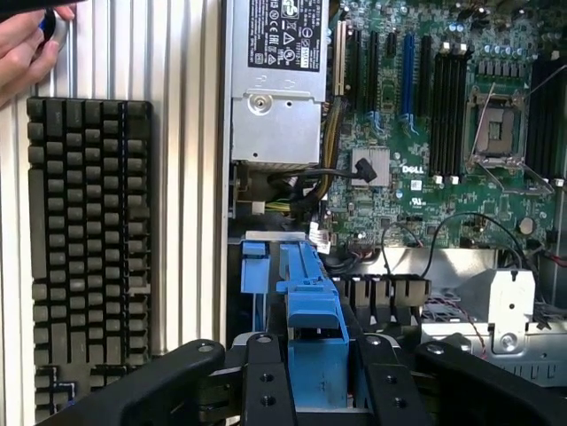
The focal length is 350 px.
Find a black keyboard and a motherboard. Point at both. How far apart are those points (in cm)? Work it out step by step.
Black keyboard: pixel (89, 145), depth ≈ 36.3 cm
Motherboard: pixel (454, 89), depth ≈ 40.7 cm
Gap in the image plane ≈ 41.1 cm
Depth gap = 40.7 − 36.3 = 4.4 cm
Total distance = √(gap in the image plane² + depth gap²) = √(41.1² + 4.4²) = 41.3 cm
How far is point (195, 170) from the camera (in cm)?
40.4
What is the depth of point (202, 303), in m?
0.415
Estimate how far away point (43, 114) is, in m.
0.358
